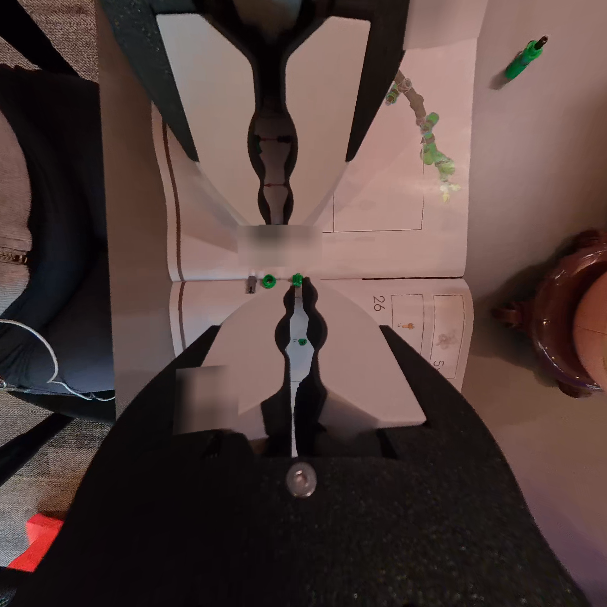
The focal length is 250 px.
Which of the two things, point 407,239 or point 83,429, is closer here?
point 407,239

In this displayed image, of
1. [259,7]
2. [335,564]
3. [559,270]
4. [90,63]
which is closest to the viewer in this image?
[335,564]

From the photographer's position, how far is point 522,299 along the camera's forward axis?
15.4 cm

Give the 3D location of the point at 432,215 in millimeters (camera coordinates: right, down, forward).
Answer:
(75, -51, 149)

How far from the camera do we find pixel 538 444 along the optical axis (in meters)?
0.16

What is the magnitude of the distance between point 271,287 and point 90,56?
3.809 ft

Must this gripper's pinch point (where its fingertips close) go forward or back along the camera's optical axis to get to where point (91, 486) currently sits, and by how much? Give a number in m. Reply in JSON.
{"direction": "back", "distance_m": 0.092}

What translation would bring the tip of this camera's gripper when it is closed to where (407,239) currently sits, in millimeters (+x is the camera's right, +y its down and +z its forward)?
(63, -28, 7)

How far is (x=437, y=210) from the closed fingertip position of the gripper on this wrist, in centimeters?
9.0

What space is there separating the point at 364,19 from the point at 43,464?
1.48 metres

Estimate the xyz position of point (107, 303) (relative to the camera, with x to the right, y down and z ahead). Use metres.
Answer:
(-0.221, -0.001, 0.288)

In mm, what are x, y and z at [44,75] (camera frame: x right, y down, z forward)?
(-284, -250, 279)

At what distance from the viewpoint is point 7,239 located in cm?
19.3

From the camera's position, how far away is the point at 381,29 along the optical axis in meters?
0.08

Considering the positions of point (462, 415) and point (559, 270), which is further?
point (559, 270)

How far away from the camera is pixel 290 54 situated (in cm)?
8.2

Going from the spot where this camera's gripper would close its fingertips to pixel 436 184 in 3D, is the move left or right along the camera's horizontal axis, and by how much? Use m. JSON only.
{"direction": "right", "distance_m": 0.078}

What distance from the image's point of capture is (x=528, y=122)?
0.464 ft

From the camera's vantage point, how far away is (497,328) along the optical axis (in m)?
0.16

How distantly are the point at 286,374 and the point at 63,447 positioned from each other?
1329 mm

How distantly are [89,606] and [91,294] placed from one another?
0.33 metres

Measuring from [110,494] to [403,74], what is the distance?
208 millimetres

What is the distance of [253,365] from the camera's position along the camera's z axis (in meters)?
0.08

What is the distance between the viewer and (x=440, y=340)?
0.505 ft

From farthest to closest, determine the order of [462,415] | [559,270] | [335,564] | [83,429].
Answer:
1. [83,429]
2. [559,270]
3. [462,415]
4. [335,564]

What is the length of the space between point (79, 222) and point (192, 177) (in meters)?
0.20

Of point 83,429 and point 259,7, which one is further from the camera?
point 83,429
